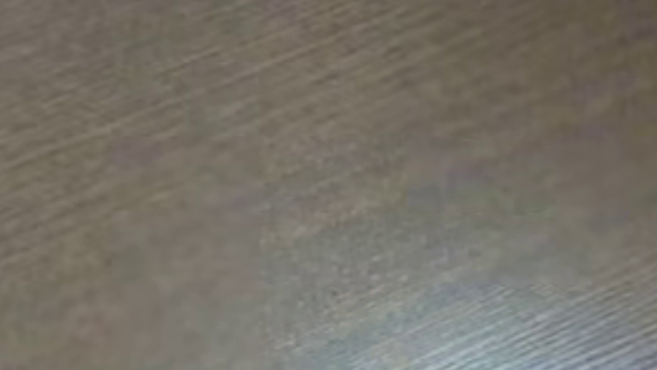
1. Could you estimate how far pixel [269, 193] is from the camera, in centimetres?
29.0
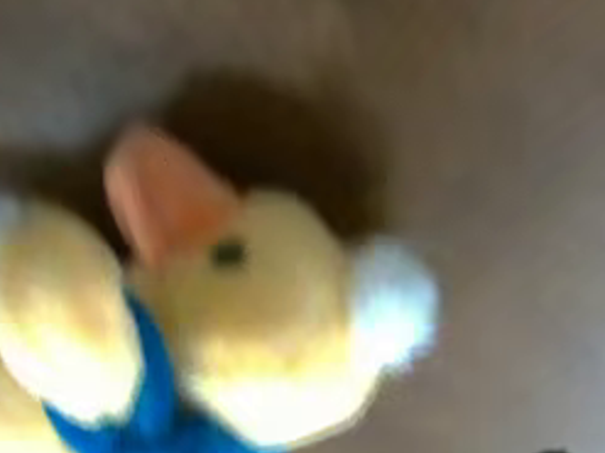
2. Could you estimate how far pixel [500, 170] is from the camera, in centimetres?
16.6
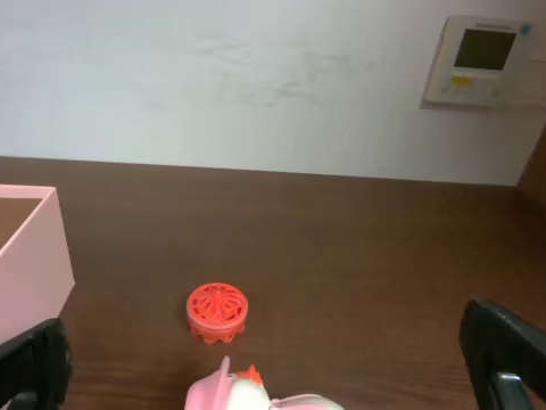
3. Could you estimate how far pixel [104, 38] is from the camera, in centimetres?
50.5
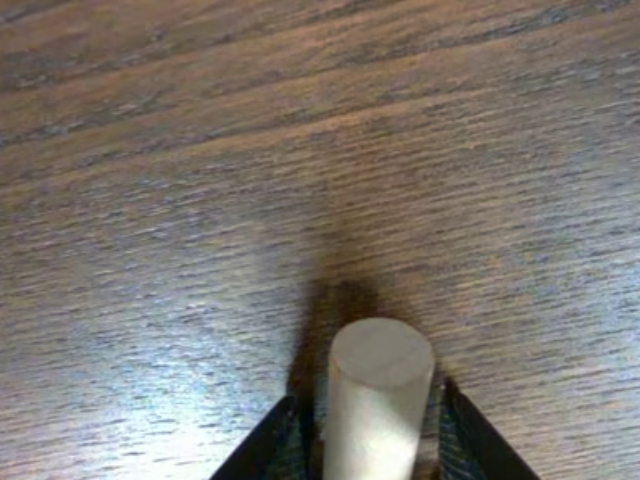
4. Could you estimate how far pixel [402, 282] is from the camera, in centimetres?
8.4
